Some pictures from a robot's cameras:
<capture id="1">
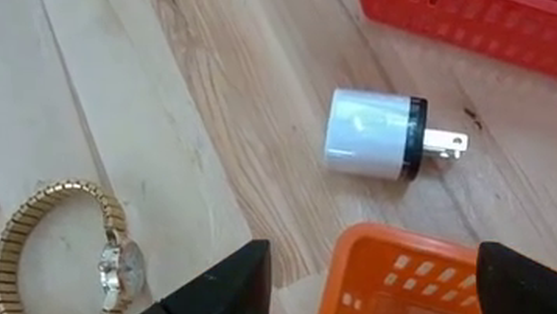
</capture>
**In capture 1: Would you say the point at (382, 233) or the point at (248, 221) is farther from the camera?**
The point at (248, 221) is further away.

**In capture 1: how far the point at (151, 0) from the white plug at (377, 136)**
12.6 centimeters

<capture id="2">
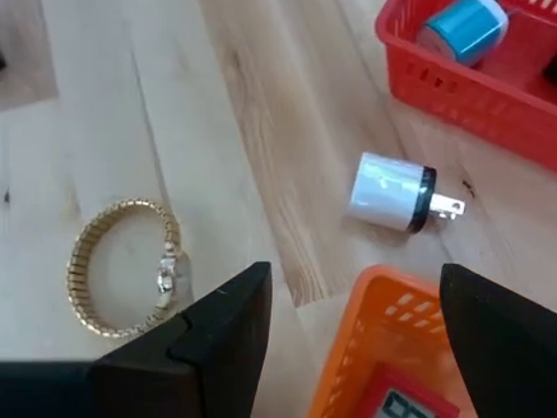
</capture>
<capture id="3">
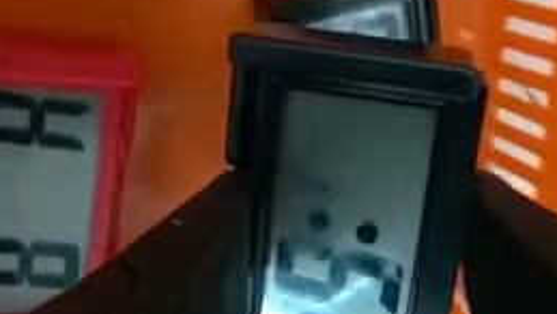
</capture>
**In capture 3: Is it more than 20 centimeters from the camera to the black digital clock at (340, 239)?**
No.

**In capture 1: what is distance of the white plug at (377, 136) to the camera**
About 17.4 centimeters.

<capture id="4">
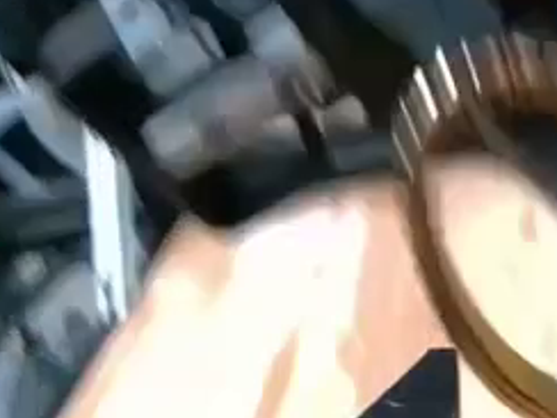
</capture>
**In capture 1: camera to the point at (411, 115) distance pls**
The camera is 17.4 centimeters from the point at (411, 115).

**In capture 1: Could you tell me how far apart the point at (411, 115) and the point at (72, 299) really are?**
About 14.5 centimeters, straight-line.

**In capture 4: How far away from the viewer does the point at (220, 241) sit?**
Roughly 55.9 centimeters from the viewpoint.

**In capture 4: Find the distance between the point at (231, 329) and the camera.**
45.8 centimeters from the camera.

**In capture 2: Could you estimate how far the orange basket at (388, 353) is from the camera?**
Roughly 18.2 centimeters.

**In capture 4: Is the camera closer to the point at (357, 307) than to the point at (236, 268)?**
Yes.

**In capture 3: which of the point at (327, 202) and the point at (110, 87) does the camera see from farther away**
Farther: the point at (110, 87)

